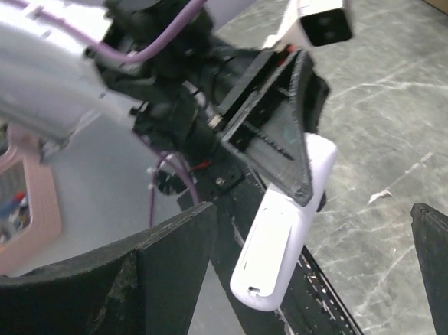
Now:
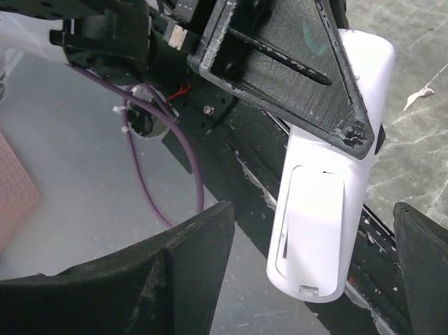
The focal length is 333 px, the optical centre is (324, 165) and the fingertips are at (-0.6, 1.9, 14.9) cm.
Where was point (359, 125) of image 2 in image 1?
[305, 185]
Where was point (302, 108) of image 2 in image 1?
[275, 171]
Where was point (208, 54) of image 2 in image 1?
[229, 132]
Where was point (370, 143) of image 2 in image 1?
[309, 197]
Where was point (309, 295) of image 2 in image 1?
[253, 295]
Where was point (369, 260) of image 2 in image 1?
[320, 326]
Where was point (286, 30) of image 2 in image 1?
[275, 128]
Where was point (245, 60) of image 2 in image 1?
[249, 140]
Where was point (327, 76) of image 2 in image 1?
[292, 156]
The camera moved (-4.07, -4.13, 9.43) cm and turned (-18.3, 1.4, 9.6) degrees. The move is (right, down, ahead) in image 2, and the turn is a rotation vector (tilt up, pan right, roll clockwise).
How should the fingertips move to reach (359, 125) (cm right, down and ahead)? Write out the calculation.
In image 1: (305, 185)
Lens distortion: small
Without the rotation = (305, 185) rotated by (18.3, -1.4, -9.6) degrees = (291, 81)
Parallax in x = 291 - 359 = -68 px
Pixels from centre = 291 - 324 = -33 px
Depth = (focal length × move right - pixels from centre × move ahead) / parallax = (333 × (-4.07) - (-33) × 9.43) / (-68) = (-1355.31 - (-311.19)) / (-68) = -1044.12 / (-68) = 15.4 cm
Right of the camera = (x - centre x) × depth / focal length = (359 - 324) × 15.4 / 333 = 1.6 cm
Down from the camera = (y - centre y) × depth / focal length = (125 - 165) × 15.4 / 333 = -1.8 cm
From the fingertips = (right, down, depth) - fingertips = (1.6, -1.8, 15.4) - (-0.6, 1.9, 14.9) = (2.2, -3.7, 0.5) cm
Would the fingertips close on that exact spot? no
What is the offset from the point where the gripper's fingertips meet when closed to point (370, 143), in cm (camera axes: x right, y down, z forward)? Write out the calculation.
In image 1: (309, 197)
Lens distortion: small
Without the rotation = (309, 197) rotated by (18.3, -1.4, -9.6) degrees = (297, 93)
Parallax in x = 297 - 370 = -73 px
Pixels from centre = 297 - 324 = -27 px
Depth = (focal length × move right - pixels from centre × move ahead) / parallax = (333 × (-4.07) - (-27) × 9.43) / (-73) = (-1355.31 - (-254.61)) / (-73) = -1100.7 / (-73) = 15.1 cm
Right of the camera = (x - centre x) × depth / focal length = (370 - 324) × 15.1 / 333 = 2.1 cm
Down from the camera = (y - centre y) × depth / focal length = (143 - 165) × 15.1 / 333 = -1.0 cm
From the fingertips = (right, down, depth) - fingertips = (2.1, -1.0, 15.1) - (-0.6, 1.9, 14.9) = (2.7, -2.9, 0.2) cm
Would the fingertips close on that exact spot? no
